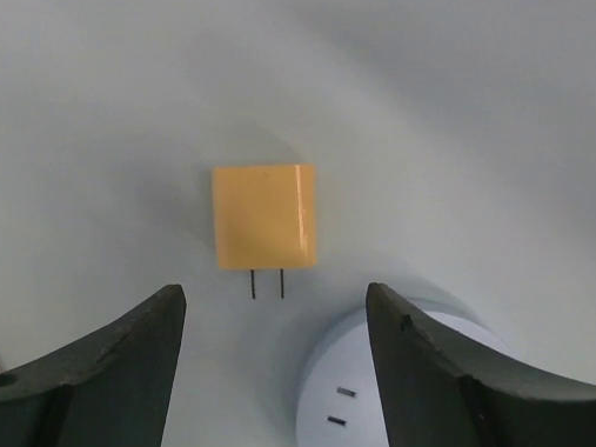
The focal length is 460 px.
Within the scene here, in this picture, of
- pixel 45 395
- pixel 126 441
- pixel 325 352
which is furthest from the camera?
pixel 325 352

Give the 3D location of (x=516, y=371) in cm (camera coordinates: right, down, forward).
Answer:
(3.8, 2.5, 7.9)

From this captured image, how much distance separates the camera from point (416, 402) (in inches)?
3.84

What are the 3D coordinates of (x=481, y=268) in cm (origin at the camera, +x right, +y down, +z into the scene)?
(8.1, 2.0, 20.6)

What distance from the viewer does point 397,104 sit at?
0.659ft

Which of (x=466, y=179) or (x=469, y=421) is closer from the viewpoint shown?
(x=469, y=421)

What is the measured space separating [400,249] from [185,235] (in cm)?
9.7

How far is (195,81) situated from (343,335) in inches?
4.94

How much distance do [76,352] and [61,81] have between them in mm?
156

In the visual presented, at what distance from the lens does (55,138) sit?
20.3 cm

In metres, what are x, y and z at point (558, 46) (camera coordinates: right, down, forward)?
(0.109, -0.074, 0.198)

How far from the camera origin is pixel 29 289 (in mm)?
208

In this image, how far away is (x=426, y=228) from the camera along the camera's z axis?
0.205 metres

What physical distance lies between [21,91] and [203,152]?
87 millimetres

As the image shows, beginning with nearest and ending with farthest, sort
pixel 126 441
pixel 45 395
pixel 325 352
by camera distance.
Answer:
pixel 45 395 < pixel 126 441 < pixel 325 352

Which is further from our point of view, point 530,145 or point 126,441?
point 530,145

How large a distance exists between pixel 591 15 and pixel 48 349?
28.2cm

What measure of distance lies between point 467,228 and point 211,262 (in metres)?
0.115

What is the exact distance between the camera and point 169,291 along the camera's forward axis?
13.5 centimetres

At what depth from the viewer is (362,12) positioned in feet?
0.650

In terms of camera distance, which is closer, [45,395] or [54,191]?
[45,395]

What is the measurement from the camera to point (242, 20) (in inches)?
7.82

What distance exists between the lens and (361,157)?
0.665ft
